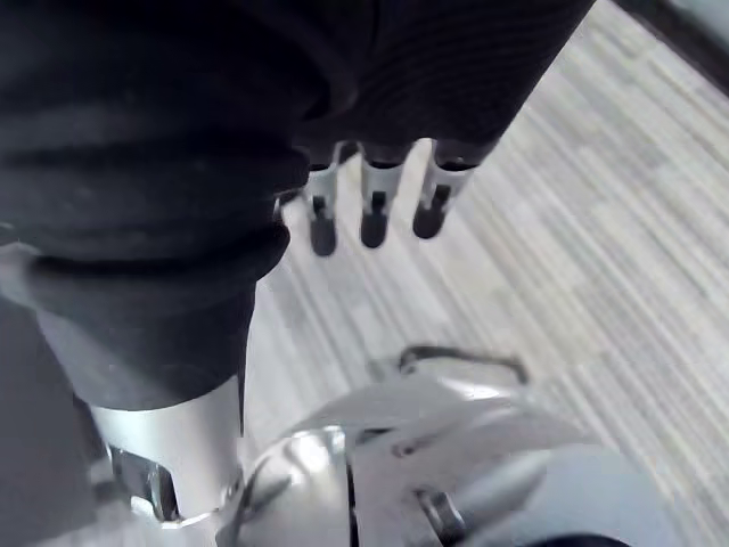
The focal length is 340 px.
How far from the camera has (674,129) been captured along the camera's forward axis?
53.8 centimetres

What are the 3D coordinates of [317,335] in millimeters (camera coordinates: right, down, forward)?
(-73, 95, 670)

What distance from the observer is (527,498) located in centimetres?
16.6

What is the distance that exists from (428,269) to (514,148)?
262 millimetres

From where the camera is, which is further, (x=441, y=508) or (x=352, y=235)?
(x=352, y=235)

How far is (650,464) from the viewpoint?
0.471 meters

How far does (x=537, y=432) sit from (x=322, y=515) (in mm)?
128

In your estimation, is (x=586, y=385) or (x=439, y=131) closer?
(x=439, y=131)

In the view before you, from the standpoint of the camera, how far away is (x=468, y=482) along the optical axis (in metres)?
0.175

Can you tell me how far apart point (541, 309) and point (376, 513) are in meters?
0.483

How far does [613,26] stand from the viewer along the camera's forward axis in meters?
0.597

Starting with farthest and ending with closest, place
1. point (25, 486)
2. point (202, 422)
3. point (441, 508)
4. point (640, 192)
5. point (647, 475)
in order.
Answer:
point (640, 192), point (647, 475), point (25, 486), point (441, 508), point (202, 422)

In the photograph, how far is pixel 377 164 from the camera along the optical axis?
0.512 ft

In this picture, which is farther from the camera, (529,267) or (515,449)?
(529,267)

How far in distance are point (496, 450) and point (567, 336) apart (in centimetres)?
42.7

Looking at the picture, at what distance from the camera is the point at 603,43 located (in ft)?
1.964

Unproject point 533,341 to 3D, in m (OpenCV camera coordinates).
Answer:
(0.283, 0.087, 0.547)

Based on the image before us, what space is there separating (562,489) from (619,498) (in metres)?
0.048

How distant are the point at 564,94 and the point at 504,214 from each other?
0.239m

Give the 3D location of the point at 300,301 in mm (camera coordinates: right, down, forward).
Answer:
(-110, 30, 695)

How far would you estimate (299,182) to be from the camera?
0.197ft

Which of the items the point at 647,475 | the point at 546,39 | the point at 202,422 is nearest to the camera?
the point at 546,39

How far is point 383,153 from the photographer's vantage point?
4.48 inches
